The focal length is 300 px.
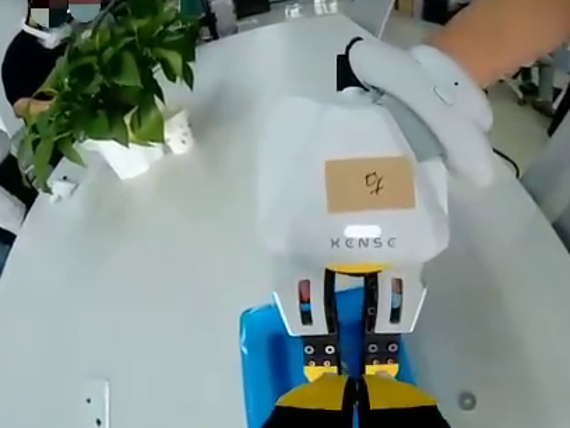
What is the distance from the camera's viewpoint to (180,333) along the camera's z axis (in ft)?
0.944

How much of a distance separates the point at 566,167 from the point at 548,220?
0.263 ft

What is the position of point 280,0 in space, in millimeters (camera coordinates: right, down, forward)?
(-362, -4032, 4572)

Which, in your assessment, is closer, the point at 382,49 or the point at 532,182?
the point at 382,49

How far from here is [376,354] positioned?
0.498ft

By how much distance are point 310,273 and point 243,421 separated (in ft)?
0.551

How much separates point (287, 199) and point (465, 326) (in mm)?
229

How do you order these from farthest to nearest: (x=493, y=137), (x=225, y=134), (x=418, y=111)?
(x=493, y=137) → (x=225, y=134) → (x=418, y=111)

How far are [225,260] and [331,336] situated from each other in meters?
0.206

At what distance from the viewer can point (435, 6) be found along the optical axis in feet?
10.998

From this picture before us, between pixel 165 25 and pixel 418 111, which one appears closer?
pixel 418 111

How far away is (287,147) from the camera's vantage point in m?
0.097

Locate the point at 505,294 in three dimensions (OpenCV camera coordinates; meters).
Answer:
(0.213, 0.077, 0.223)

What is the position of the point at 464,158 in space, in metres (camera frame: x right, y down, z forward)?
(0.053, -0.018, 0.076)

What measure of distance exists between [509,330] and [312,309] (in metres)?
0.200

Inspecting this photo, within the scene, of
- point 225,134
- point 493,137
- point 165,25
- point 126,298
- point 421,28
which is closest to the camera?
point 126,298

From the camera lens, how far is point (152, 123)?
430 mm

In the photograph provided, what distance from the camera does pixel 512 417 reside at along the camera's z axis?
146 millimetres

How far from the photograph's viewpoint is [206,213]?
1.324ft

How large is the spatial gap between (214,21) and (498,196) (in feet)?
5.448

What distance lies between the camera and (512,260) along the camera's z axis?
24.3cm

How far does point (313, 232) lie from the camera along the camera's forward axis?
0.279 feet

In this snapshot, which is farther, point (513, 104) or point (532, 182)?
point (513, 104)
